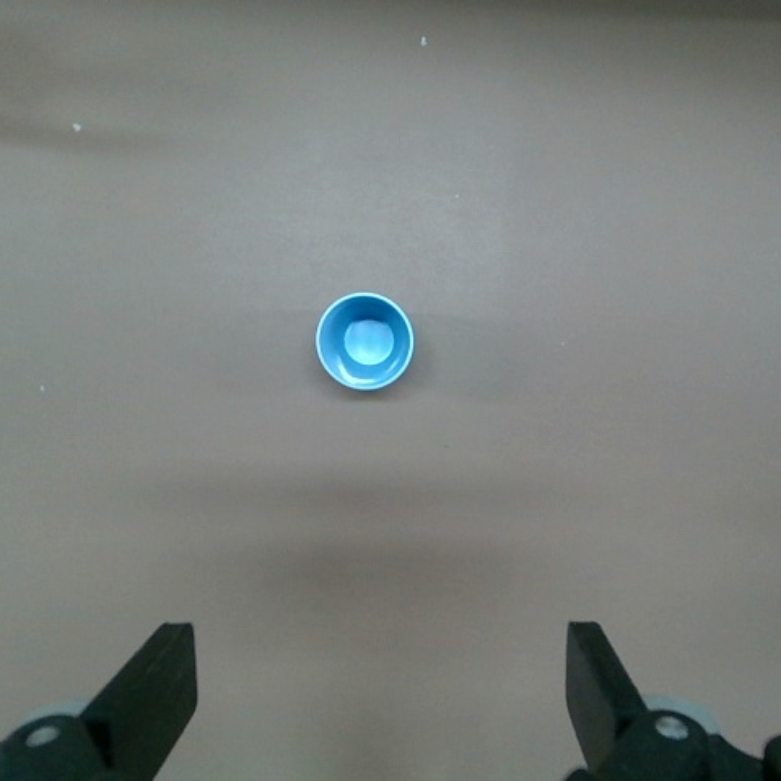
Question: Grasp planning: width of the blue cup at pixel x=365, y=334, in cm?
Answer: 8.9

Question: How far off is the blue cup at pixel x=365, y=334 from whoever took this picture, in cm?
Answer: 61.0

